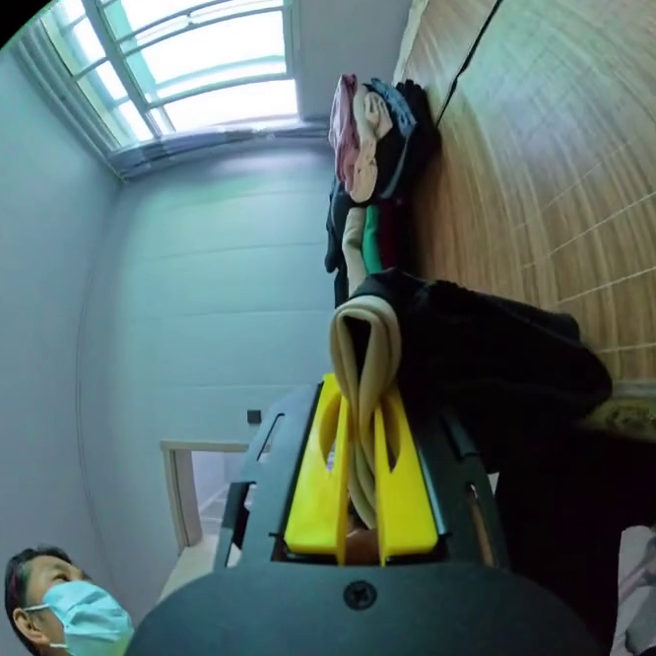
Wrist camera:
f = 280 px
The z-distance from the camera to the surface at 349,187 is 0.87 meters.
The surface at 316,246 has a depth from the camera of 2.24 meters.
From the lens, the surface at 188,544 is about 1.79 meters away.
The real-world distance between the surface at 316,246 and the surface at 405,166 is approximately 1.52 meters.
The surface at 405,166 lies at roughly 0.76 meters from the camera.
